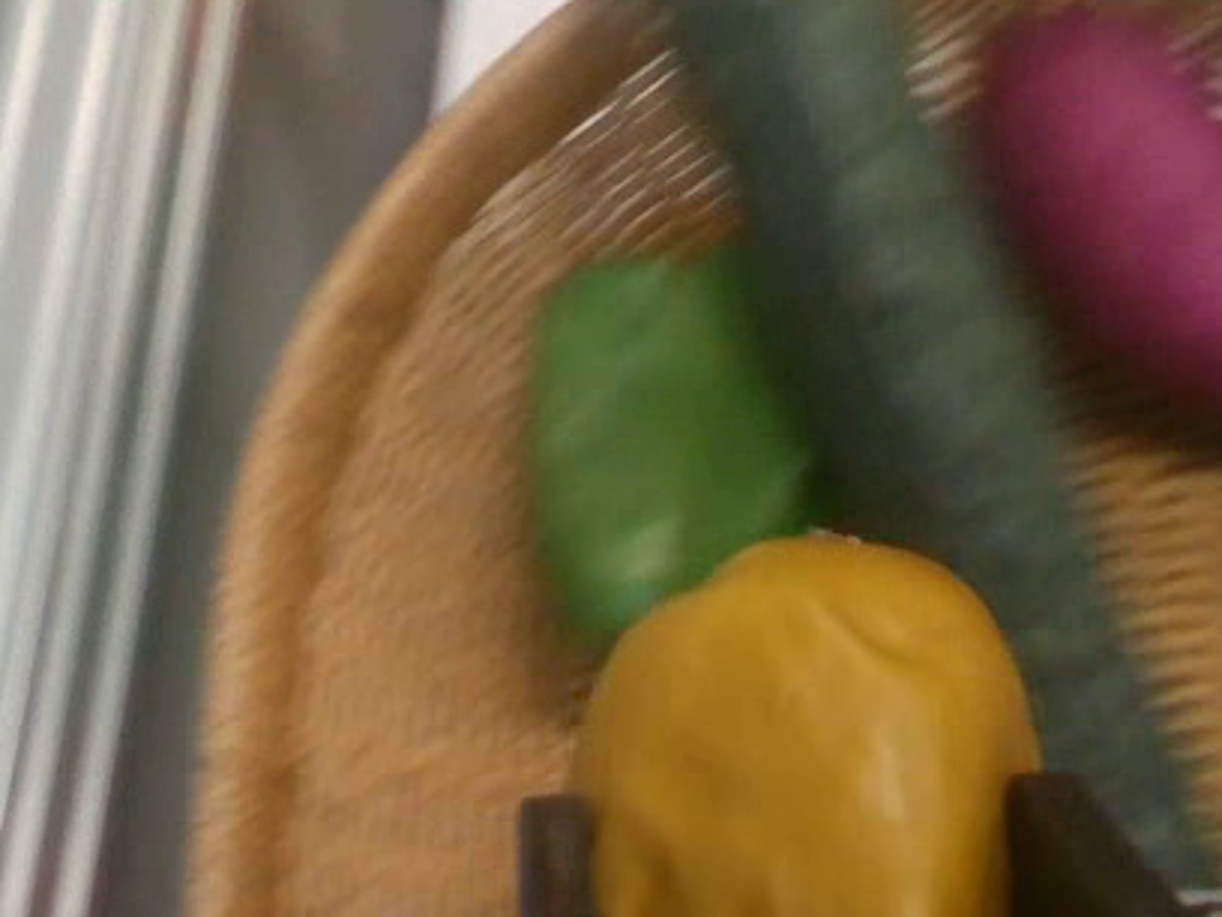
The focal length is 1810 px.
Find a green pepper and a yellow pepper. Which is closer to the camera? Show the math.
Green pepper: at (669, 445), depth ≈ 33.7 cm
Yellow pepper: at (804, 738), depth ≈ 17.7 cm
Compare the depths: 17.7 < 33.7
Closer to the camera: yellow pepper
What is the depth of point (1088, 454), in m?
0.36
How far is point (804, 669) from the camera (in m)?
0.18
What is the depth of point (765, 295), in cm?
31.6
